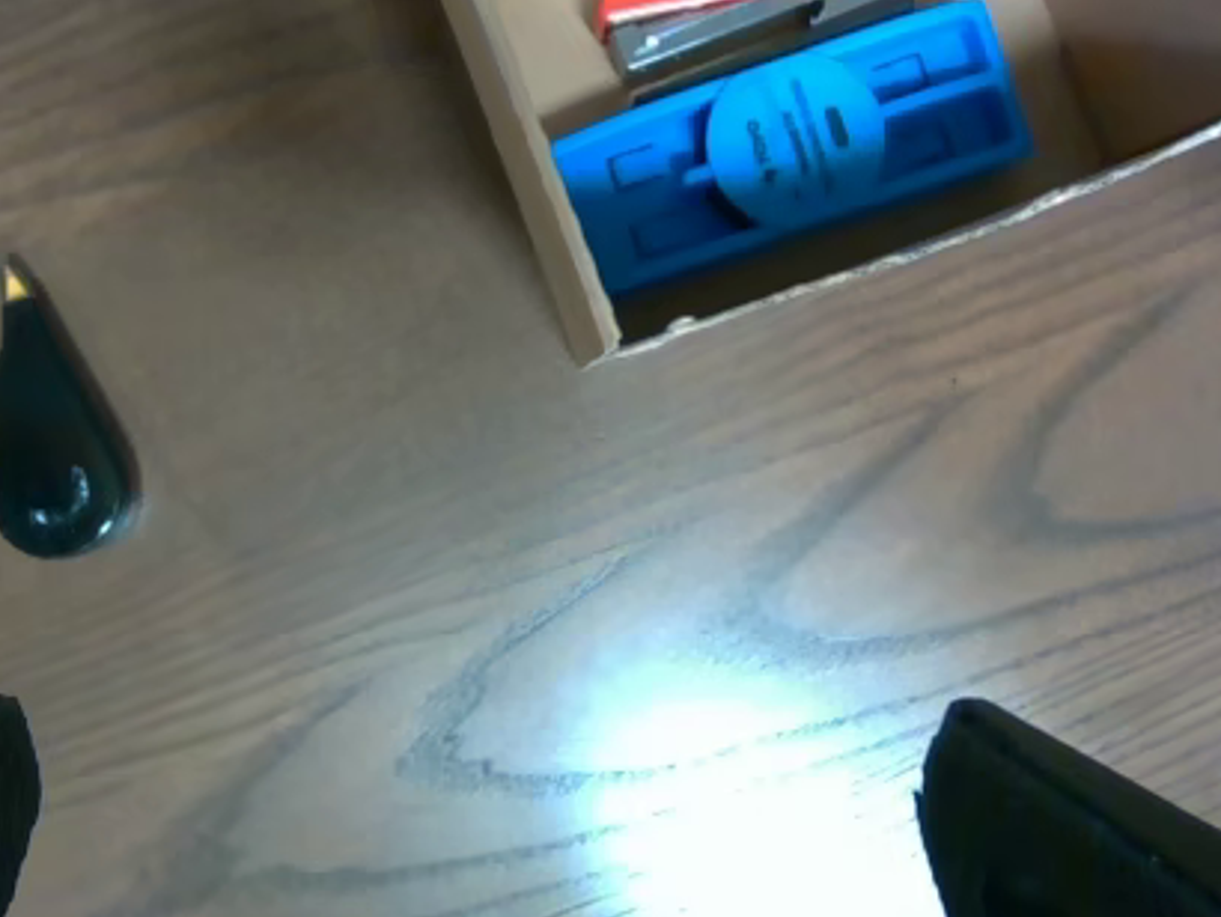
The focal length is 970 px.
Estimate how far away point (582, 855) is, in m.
0.322
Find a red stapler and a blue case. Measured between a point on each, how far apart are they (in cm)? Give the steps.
Red stapler: at (704, 7), depth: about 30.2 cm
Blue case: at (862, 123), depth: about 29.1 cm
Gap in the image plane: about 6.0 cm
Depth gap = 30.2 - 29.1 = 1.1 cm
Distance = sqrt(gap in the image plane^2 + depth gap^2) = sqrt(6.0^2 + 1.1^2) = 6.1 cm
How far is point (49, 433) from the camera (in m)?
0.311
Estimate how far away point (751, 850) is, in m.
0.319
